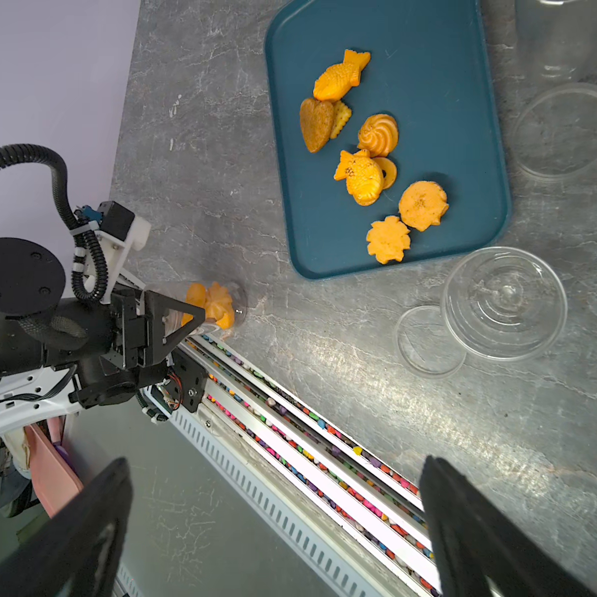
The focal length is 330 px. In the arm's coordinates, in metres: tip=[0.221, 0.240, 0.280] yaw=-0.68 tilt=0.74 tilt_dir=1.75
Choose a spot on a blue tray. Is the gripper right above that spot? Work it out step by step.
Blue tray: at (427, 79)
Going straight down, the gripper lands at: (441, 345)
Gap right in the image ≈ -0.012 m
Gap up in the image ≈ 0.235 m
Image right, in the arm's axes = (cos(yaw), sin(yaw)) = (cos(-0.68), sin(-0.68)) = (0.778, -0.629)
Image up, in the arm's axes = (-sin(yaw), cos(yaw)) = (0.629, 0.778)
Move = gap right × image right + gap up × image up = -0.012 × (0.778, -0.629) + 0.235 × (0.629, 0.778) = (0.138, 0.190) m
Goal = tip + move = (0.221, 0.240) + (0.138, 0.190) = (0.359, 0.430) m
Length of the move = √(0.138² + 0.190²) = 0.235 m
Lined up (within 0.02 m)? 0.235 ≥ 0.02, so no
